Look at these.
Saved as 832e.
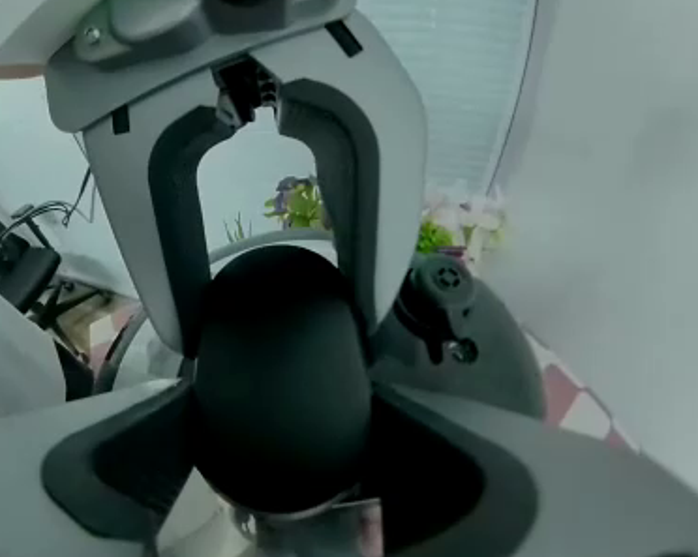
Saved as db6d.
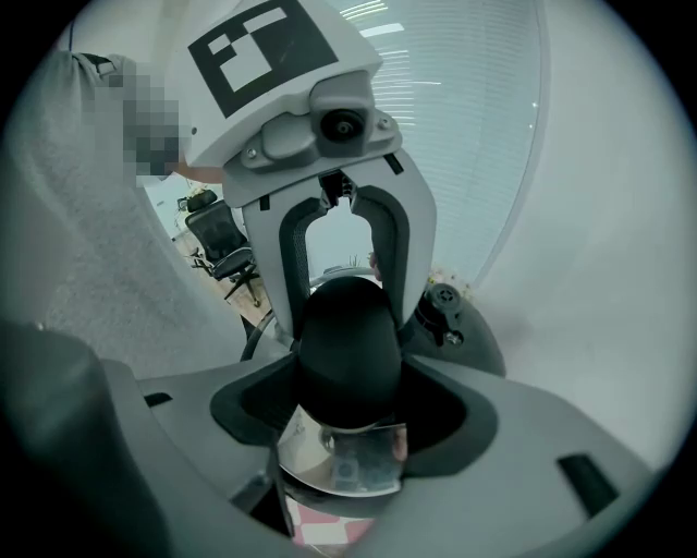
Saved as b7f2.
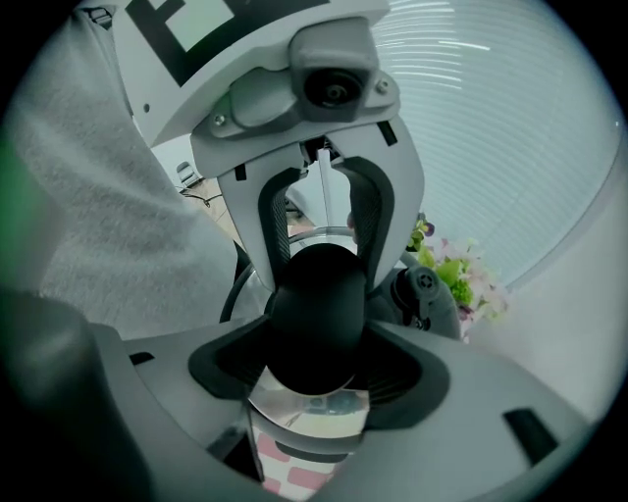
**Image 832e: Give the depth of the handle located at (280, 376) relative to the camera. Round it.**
10 cm

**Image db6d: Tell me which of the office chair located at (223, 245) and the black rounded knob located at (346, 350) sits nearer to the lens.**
the black rounded knob

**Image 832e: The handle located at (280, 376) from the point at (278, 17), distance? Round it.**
11 cm

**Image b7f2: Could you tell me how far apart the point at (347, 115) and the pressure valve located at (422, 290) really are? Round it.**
11 cm

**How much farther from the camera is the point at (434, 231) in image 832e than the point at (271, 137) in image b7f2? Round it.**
22 cm

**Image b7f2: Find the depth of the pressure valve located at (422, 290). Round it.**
9 cm

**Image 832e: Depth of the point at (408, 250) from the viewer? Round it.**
9 cm

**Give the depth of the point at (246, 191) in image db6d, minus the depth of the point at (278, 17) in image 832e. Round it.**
2 cm

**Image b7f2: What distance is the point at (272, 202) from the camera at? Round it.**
10 cm

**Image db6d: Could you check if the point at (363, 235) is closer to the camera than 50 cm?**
no

